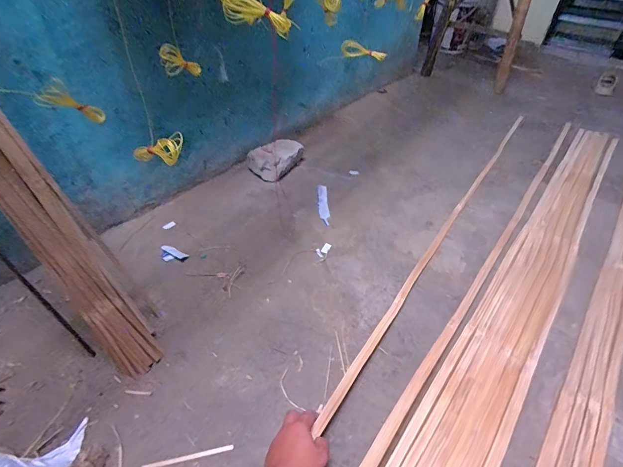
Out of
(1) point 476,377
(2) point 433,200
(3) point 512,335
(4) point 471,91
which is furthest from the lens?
(4) point 471,91

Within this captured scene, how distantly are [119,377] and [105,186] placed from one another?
51.7 centimetres

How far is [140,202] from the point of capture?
3.544 feet

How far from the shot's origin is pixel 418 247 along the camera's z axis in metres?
1.032

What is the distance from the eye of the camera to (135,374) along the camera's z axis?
2.366ft

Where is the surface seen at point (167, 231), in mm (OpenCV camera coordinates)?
(-423, -5, 1033)

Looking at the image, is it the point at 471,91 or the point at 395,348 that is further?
the point at 471,91

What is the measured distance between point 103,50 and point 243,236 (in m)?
0.554

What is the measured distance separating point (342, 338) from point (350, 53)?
2.016 ft

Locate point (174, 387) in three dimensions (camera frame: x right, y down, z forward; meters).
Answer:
(-0.276, 0.311, 0.707)

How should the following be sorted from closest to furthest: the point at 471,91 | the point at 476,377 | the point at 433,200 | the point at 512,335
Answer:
1. the point at 476,377
2. the point at 512,335
3. the point at 433,200
4. the point at 471,91

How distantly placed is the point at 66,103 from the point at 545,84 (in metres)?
2.335

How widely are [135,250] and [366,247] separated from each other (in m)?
0.641

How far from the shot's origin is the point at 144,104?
0.910m

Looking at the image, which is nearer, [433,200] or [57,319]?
[57,319]

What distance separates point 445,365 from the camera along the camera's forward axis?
2.405 ft

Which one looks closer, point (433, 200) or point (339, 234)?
point (339, 234)

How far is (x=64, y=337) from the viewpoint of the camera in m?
0.768

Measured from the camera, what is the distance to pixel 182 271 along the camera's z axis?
930mm

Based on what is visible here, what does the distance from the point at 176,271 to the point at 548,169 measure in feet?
4.496

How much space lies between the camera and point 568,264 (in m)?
0.952

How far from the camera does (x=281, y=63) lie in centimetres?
118.2

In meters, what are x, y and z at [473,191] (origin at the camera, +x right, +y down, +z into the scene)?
(0.568, -0.146, 1.225)
